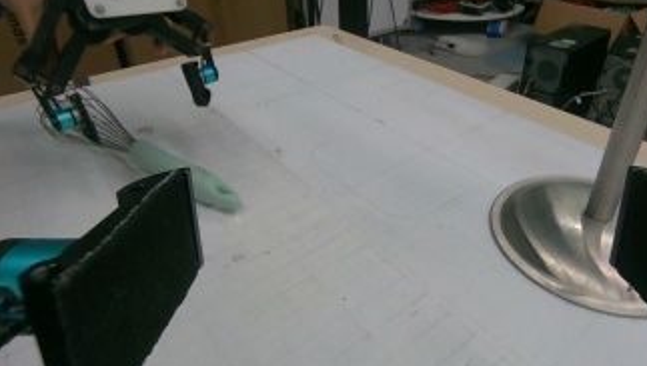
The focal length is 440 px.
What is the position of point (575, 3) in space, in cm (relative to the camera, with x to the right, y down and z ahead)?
(146.9, -105.0, 237.2)

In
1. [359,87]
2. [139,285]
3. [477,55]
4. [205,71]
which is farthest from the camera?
[477,55]

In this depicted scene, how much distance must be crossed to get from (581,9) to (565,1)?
194 mm

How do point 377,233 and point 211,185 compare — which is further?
point 211,185

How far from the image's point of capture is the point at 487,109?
484mm

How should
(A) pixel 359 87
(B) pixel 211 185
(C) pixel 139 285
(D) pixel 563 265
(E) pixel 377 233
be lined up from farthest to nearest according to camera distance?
1. (A) pixel 359 87
2. (B) pixel 211 185
3. (E) pixel 377 233
4. (D) pixel 563 265
5. (C) pixel 139 285

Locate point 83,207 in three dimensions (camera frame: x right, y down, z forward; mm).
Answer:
(-197, 19, 375)

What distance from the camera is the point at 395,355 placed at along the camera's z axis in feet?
0.796

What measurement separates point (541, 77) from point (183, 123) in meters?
1.534

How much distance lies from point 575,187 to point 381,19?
8.090ft

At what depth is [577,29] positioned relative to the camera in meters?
1.695

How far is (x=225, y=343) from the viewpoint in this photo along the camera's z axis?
25.8 centimetres

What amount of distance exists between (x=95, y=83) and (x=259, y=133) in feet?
1.069

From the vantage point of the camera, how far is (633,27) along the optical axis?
1.989m

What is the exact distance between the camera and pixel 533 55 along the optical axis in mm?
1599

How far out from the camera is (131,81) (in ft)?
1.981

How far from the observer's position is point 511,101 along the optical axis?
1.697ft

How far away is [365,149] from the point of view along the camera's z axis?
426 mm

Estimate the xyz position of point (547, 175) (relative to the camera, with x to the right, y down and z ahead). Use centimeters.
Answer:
(20.0, -0.7, 37.3)

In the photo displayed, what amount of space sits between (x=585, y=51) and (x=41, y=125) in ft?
5.664

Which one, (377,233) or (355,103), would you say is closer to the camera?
(377,233)

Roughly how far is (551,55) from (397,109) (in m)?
1.352

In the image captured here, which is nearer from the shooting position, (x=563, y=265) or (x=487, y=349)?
(x=487, y=349)
